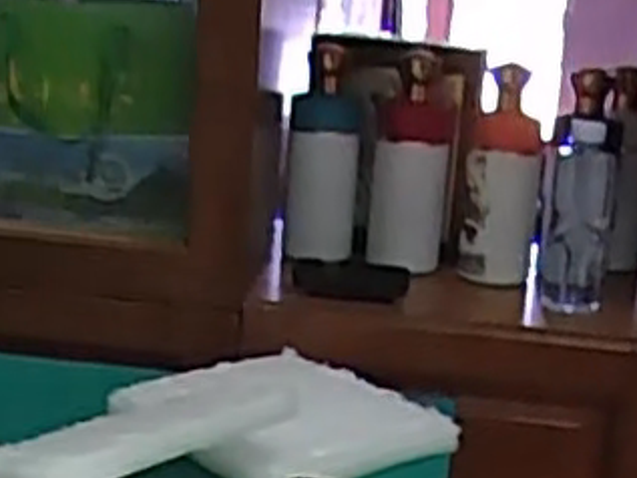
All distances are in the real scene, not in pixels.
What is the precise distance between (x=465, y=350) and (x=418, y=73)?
12.12 inches

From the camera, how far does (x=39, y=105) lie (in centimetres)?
128.0

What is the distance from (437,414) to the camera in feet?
3.314

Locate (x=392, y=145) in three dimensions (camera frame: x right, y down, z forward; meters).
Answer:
(0.076, -0.096, 1.272)

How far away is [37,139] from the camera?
51.17 inches

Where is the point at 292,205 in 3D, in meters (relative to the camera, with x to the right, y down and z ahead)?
(-0.030, -0.039, 1.444)

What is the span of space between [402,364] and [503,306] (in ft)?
0.512

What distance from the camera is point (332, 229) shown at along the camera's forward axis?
1466 mm

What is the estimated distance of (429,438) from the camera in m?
0.969

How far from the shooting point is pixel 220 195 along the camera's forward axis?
134.5 cm

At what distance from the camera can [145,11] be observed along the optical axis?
130.9 centimetres

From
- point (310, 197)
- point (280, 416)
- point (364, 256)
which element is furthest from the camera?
point (310, 197)

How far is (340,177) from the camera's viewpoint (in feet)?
4.675

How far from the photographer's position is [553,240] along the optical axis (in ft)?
3.938

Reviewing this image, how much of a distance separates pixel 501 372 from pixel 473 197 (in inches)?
8.65

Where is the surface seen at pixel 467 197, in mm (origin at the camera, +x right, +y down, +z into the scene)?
(156, -43, 1296)

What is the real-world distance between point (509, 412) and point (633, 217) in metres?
0.344

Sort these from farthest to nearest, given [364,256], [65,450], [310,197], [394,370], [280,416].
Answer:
1. [310,197]
2. [364,256]
3. [394,370]
4. [280,416]
5. [65,450]

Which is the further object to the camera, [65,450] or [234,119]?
[234,119]

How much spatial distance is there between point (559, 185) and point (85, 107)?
493mm

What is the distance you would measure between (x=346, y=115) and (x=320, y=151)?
52 millimetres

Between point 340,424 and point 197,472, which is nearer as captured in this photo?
point 197,472

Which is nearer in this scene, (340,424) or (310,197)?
(340,424)
